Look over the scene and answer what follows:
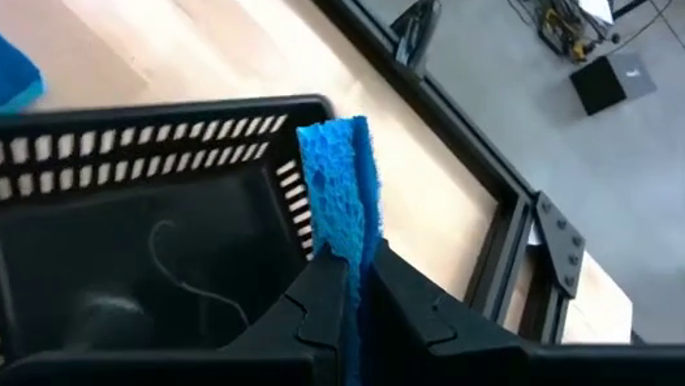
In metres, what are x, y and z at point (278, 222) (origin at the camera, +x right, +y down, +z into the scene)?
(-0.036, 0.016, 0.231)

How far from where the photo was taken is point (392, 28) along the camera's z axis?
13.32 inches

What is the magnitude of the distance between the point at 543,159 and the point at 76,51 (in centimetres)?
228.4

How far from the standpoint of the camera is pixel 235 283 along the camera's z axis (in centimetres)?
20.6

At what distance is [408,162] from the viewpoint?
30.6cm

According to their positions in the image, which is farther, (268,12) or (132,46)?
(268,12)

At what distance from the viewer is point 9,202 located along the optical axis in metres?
0.161

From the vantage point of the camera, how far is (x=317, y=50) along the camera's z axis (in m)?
0.290

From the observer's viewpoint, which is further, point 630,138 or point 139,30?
point 630,138

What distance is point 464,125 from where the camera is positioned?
0.329 metres

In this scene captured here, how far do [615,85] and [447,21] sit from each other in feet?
3.934

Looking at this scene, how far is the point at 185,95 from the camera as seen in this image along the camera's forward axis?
224mm

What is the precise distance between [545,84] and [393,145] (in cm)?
249.3

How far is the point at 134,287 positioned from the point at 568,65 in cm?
306.3

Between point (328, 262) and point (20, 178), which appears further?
point (20, 178)

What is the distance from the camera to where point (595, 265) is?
15.38 inches

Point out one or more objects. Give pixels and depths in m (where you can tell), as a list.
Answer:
- blue sponge (335, 201)
- black basket (100, 260): 0.176 m

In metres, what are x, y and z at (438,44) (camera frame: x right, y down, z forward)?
(0.441, -0.685, 1.991)
